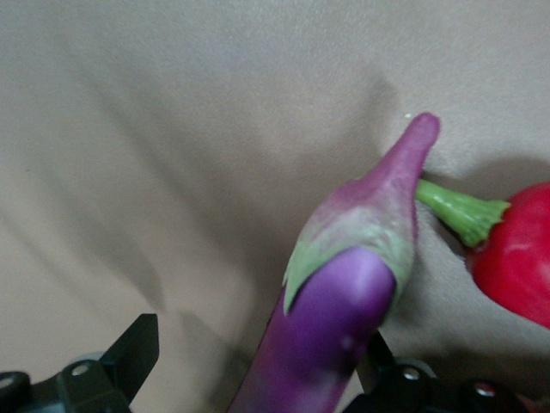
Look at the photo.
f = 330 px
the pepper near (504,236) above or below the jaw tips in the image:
above
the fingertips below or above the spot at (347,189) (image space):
below
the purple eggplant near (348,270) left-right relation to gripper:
right
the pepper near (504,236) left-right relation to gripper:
right
